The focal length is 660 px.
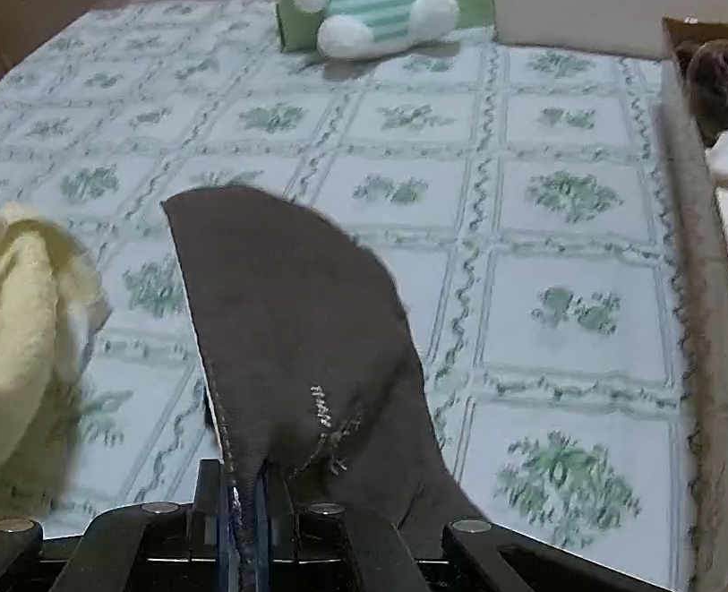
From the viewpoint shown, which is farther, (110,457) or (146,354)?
(146,354)

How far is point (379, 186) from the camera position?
0.371 meters

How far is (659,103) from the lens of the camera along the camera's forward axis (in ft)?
1.337

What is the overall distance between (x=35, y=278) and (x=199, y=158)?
0.682ft

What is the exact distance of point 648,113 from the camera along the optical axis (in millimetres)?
399

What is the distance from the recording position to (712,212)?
0.757 ft

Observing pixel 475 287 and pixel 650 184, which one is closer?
pixel 475 287

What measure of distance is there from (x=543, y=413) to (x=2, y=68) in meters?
1.643

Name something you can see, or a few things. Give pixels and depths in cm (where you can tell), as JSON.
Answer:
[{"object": "dark grey eye mask", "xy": [293, 325]}, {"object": "brown cardboard box", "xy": [723, 325], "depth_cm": 20.6}]

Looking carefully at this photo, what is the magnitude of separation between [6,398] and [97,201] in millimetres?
223

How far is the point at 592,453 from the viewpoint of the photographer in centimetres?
22.9

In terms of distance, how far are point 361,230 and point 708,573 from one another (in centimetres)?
23.2

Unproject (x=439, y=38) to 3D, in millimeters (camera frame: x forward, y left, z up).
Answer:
(496, -64, 199)

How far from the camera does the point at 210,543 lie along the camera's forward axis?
0.301 ft

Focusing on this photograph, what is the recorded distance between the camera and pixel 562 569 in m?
0.080

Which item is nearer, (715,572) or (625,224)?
(715,572)

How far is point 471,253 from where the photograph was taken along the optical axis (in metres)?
0.318

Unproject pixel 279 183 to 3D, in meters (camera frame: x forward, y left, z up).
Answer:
(0.387, 0.048, 0.066)
